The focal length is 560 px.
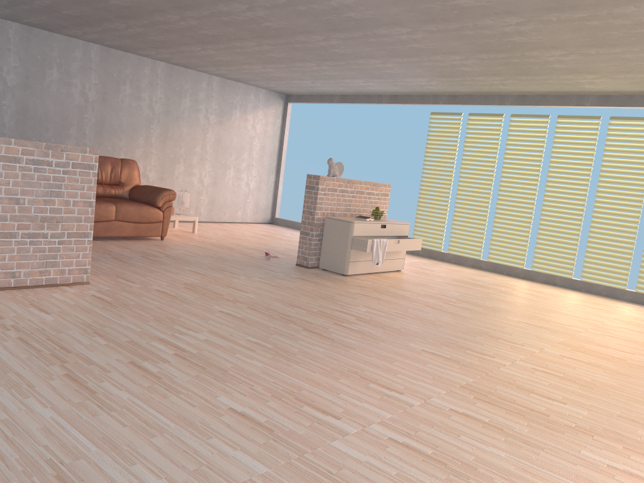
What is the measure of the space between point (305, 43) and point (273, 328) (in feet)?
11.9

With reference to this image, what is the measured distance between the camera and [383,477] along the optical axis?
2058 mm

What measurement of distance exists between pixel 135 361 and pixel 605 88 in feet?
20.2

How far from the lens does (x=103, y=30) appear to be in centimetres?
677

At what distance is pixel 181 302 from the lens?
419 centimetres

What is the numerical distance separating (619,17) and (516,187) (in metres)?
3.78

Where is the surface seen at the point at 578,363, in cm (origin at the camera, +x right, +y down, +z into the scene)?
(178, 84, 387)

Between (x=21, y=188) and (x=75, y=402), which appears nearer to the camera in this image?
(x=75, y=402)

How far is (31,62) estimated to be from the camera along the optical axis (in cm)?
716

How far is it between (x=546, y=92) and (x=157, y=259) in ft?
17.2

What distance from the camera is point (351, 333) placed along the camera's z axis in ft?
12.8

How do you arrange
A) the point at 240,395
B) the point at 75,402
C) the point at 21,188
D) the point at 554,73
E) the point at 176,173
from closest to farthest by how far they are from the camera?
the point at 75,402
the point at 240,395
the point at 21,188
the point at 554,73
the point at 176,173

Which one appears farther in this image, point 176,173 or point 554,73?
point 176,173

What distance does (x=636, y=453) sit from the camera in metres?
2.54

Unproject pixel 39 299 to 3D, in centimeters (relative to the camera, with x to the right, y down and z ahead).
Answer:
(-193, 39, 381)

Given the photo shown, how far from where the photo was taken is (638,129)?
6724 mm

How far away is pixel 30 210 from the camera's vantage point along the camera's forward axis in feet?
13.0

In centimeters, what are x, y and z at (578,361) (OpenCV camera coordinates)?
(181, 84, 392)

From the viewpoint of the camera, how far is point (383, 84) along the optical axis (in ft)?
26.6

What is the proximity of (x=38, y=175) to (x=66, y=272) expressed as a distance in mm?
751

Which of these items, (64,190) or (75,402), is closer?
(75,402)

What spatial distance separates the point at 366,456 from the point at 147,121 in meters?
7.42

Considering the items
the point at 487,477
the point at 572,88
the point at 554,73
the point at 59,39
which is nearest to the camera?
the point at 487,477
